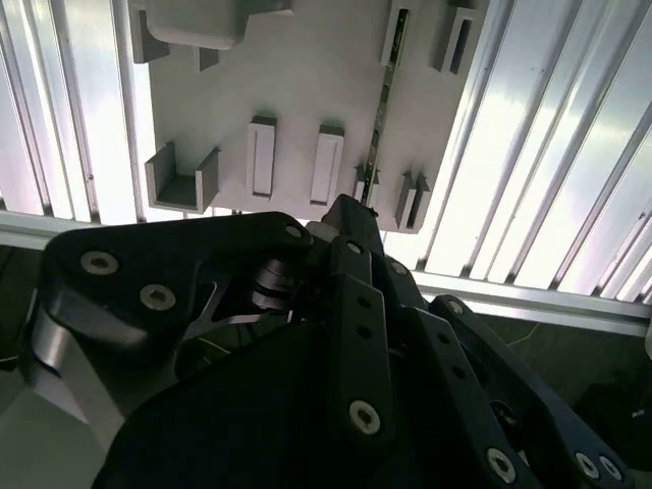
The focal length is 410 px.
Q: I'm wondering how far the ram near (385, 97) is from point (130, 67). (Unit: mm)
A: It's about 174 millimetres.
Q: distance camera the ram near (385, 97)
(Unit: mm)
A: I'd say 263 millimetres.
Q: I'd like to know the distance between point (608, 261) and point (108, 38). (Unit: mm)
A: ~416 millimetres
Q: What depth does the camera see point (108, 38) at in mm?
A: It's roughly 263 millimetres from the lens.
